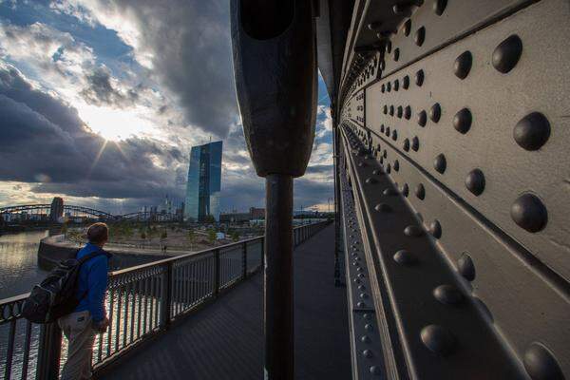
**Question:** Could you estimate how far the blue and black jacket near <93, 282> is from the camera, in metres? Use a full sentence.
**Answer:** The distance from the camera to the blue and black jacket near <93, 282> is 3.16 metres.

**Question:** Tell me how far into the scene the railing post near <166, 295> sits, measured from the camera. (in metres) Use a full sentence.
**Answer:** The camera's distance to the railing post near <166, 295> comes out to 4.75 metres.

**Question:** Which spans more at its longest, the railing post near <166, 295> or the blue and black jacket near <93, 282>? Use a full sentence.
**Answer:** Regardless of how they appear in the image, the bigger of the railing post near <166, 295> and the blue and black jacket near <93, 282> is the railing post.

**Question:** Kindly provide the distance between the railing post near <166, 295> and the blue and black jacket near <93, 282>. (in metres) Use a full sentence.
**Answer:** The segment joining the railing post near <166, 295> and the blue and black jacket near <93, 282> has a length of 1.71 metres.

